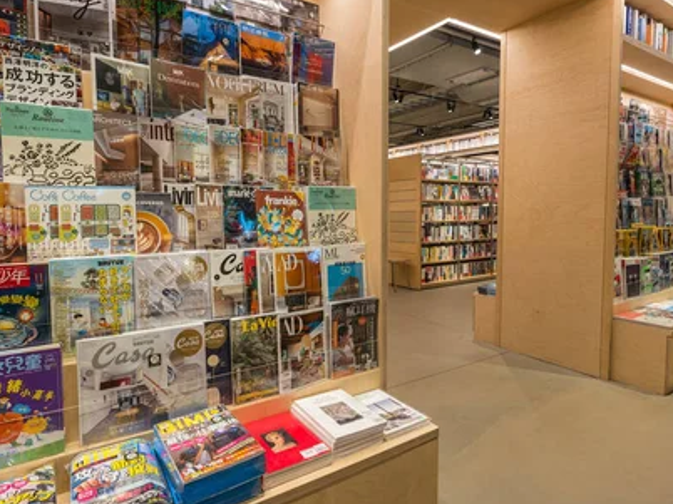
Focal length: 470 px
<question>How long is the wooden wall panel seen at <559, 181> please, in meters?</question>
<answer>2.0</answer>
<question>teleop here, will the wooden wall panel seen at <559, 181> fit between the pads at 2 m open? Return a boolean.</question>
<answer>True</answer>
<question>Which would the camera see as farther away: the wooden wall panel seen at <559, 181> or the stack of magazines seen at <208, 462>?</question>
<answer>wooden wall panel</answer>
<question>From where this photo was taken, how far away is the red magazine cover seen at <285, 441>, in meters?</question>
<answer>1.3</answer>
